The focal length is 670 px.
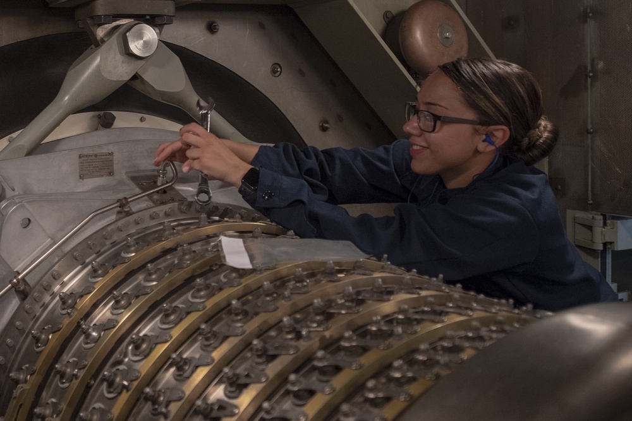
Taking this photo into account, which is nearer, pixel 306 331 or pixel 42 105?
pixel 306 331

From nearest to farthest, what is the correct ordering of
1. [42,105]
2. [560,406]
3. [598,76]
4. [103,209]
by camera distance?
[560,406], [103,209], [42,105], [598,76]

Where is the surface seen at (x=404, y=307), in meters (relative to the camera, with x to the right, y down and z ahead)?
(0.10, 0.11, 0.79)

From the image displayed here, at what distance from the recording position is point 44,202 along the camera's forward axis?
1138mm

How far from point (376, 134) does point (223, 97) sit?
0.47 m

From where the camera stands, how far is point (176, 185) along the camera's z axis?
4.16 ft

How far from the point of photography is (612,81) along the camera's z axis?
5.60 ft

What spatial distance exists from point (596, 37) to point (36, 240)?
4.65 feet

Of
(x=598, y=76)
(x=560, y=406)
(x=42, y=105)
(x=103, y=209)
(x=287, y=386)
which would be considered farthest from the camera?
(x=598, y=76)

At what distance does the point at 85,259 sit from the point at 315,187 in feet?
1.74

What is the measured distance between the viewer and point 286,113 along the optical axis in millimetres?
1787

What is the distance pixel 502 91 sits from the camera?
1274 millimetres

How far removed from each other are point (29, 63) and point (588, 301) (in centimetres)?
124

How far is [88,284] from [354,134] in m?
1.04

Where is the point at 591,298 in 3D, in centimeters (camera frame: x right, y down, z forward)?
(54, 17, 133)

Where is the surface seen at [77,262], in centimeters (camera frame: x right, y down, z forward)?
(-39, 8, 109)

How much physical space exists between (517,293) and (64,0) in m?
1.03

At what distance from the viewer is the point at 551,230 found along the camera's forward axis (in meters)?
1.25

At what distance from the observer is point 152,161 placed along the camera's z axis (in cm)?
133

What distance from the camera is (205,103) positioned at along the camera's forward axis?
54.9 inches

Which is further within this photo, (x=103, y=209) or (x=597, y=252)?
(x=597, y=252)

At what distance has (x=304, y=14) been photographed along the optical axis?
5.53 feet
